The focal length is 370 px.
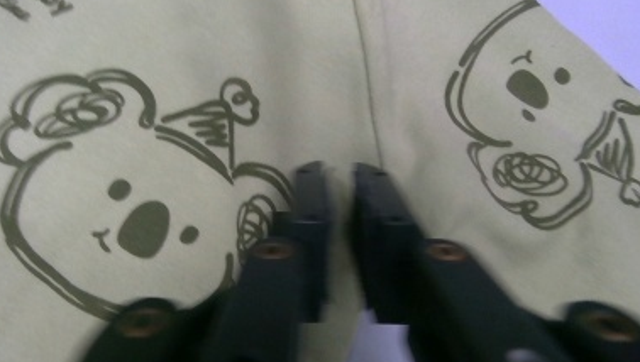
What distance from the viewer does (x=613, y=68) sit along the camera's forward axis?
15.0cm

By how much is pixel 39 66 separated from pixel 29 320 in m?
0.07

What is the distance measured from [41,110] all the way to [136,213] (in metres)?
0.04

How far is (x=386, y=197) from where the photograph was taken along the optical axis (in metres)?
0.09

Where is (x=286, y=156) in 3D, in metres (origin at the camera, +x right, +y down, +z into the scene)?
(-0.010, -0.008, 0.116)

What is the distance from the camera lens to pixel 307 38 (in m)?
0.13

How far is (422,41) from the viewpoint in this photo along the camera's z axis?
0.14 meters

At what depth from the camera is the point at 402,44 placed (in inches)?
5.52

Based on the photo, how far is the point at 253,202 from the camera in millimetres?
107

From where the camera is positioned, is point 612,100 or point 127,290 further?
point 612,100

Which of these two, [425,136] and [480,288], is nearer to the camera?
[480,288]

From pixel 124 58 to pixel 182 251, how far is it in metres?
0.06

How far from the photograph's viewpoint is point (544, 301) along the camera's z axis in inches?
4.50

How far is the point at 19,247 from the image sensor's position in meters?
0.09

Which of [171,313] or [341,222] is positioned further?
[341,222]

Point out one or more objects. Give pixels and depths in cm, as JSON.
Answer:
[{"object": "pale green baby romper", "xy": [204, 49], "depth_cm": 11.6}]

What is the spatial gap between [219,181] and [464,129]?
87mm

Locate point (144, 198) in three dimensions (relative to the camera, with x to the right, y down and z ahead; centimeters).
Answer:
(-4.7, 0.5, 9.8)
